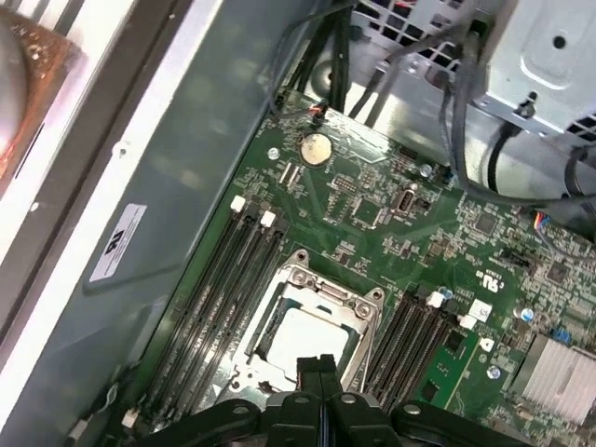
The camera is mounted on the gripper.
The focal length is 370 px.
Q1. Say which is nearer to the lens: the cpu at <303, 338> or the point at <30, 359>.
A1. the point at <30, 359>

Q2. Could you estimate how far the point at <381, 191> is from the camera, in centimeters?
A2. 24.3 centimeters

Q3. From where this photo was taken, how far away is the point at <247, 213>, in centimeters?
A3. 22.4 centimeters

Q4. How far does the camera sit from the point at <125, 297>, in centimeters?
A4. 16.5 centimeters

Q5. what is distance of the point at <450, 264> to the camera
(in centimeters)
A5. 24.3 centimeters

